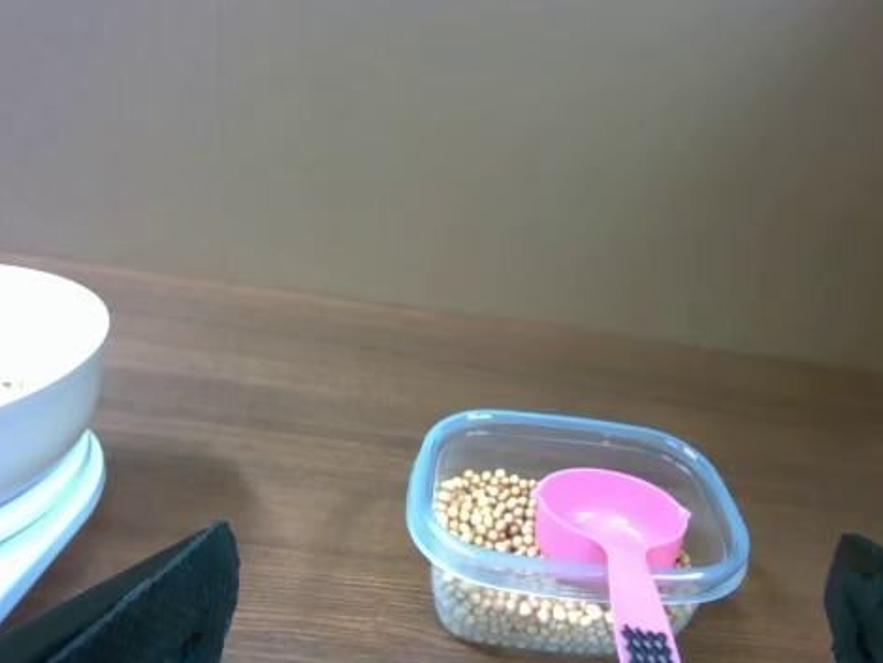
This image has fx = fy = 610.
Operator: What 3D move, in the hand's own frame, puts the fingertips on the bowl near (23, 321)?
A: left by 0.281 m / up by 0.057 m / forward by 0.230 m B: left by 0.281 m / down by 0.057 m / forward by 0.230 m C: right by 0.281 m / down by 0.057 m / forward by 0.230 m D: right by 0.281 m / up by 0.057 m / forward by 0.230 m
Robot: B: left by 0.281 m / down by 0.057 m / forward by 0.230 m
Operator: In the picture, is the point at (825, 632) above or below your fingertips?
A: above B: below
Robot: B: below
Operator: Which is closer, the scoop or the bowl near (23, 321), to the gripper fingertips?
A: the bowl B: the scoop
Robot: B: the scoop
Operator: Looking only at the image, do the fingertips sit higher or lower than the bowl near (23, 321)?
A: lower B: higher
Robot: A: lower
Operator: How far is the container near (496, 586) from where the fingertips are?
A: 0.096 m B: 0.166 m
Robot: B: 0.166 m
